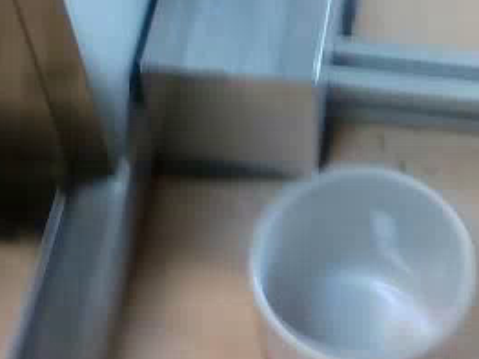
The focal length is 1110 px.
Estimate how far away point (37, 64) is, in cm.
41.8
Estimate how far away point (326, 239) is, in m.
0.455
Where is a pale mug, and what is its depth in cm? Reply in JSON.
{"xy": [365, 266], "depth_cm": 47.0}
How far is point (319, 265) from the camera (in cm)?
46.4
